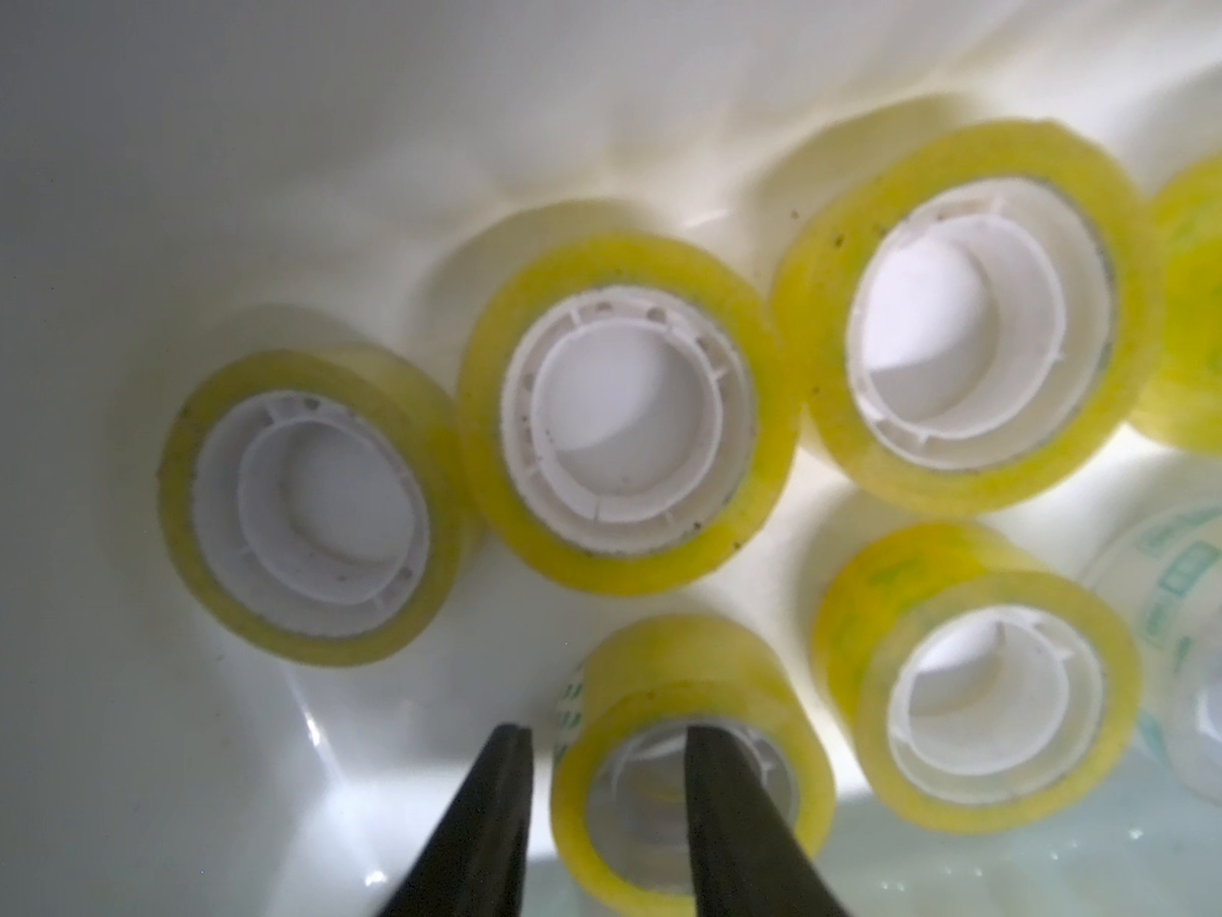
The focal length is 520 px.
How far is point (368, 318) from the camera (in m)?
0.088
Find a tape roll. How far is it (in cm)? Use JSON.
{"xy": [320, 520], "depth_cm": 9.7}
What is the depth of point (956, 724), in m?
0.100
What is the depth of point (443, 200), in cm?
8.3
